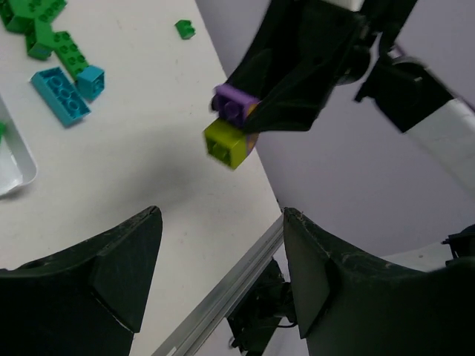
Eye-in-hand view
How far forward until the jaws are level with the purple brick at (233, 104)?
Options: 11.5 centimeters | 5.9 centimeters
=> 11.5 centimeters
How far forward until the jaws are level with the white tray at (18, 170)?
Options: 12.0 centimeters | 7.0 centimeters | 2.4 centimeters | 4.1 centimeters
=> 12.0 centimeters
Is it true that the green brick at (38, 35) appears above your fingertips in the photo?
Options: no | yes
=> yes
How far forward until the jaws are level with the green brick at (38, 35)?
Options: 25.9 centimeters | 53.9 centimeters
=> 25.9 centimeters
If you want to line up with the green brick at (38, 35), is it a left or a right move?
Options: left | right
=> left
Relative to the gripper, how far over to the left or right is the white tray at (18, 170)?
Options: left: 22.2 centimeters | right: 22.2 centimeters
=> left: 22.2 centimeters
